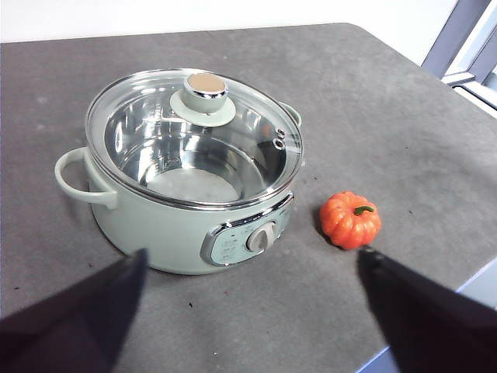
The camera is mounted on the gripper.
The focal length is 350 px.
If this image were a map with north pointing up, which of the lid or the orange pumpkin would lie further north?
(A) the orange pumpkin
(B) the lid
B

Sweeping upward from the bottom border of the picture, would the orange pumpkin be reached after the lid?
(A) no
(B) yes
A

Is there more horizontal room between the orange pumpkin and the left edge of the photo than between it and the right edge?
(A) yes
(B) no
A

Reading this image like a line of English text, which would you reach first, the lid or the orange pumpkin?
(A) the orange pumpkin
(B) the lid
B

